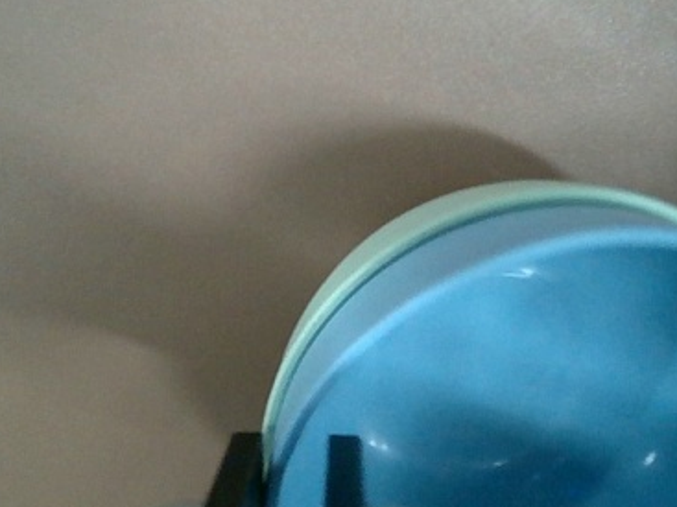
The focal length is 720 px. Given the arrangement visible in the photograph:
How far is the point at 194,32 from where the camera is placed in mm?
191

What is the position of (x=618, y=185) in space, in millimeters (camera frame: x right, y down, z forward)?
(82, -20, 209)

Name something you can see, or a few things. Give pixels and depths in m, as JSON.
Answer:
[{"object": "green bowl", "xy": [519, 196], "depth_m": 0.166}]

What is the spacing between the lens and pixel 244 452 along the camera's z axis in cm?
15.2

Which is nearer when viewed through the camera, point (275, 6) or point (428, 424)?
point (275, 6)

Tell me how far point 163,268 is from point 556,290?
115 mm

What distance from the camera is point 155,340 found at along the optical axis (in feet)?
0.733

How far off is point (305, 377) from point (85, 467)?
0.402 ft

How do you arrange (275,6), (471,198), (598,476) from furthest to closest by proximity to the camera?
(598,476) > (275,6) > (471,198)

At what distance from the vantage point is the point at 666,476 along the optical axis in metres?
0.199

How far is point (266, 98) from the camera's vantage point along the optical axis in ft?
0.649

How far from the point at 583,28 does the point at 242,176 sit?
0.339 ft

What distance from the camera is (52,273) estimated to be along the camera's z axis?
0.705 ft

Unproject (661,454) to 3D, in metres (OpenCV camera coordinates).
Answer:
(0.091, 0.057, 0.202)

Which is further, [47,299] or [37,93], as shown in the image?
[47,299]

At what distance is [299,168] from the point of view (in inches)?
8.08

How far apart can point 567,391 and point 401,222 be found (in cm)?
7.8

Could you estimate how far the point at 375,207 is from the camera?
8.25 inches
